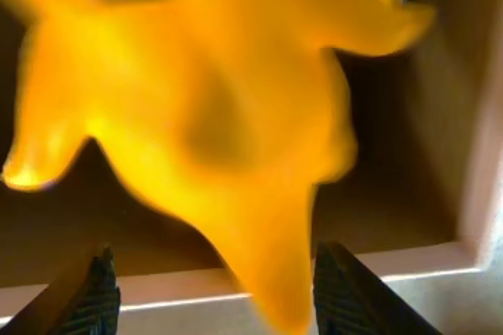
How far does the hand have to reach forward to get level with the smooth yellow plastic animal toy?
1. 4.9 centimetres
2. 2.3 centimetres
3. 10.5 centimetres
1.
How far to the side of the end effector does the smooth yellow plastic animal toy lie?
Left by 0.8 centimetres
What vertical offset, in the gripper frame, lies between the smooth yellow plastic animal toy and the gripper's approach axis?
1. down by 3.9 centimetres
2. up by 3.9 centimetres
2.
